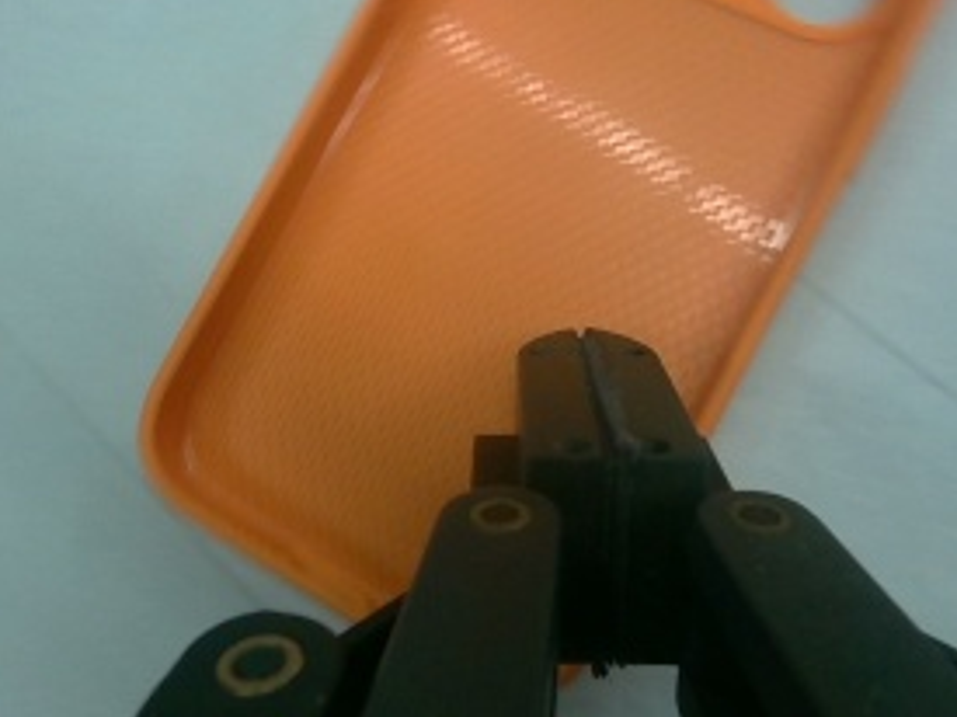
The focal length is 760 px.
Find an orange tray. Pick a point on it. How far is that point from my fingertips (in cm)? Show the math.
Where the fingertips would meet: pixel (570, 402), depth ≈ 11.2 cm
Orange tray: pixel (575, 144), depth ≈ 12.0 cm
Ahead = object depth - fingertip depth = 12.0 - 11.2 = 0.8 cm
Right of the fingertips ≈ 0.2 cm
Down from the fingertips ≈ -4.0 cm
Distance = √(ahead² + right² + down²) = √(0.8² + 0.2² + (-4.0)²) = 4.1 cm
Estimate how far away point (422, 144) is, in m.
0.123
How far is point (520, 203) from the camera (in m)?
0.120
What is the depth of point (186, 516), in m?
0.120
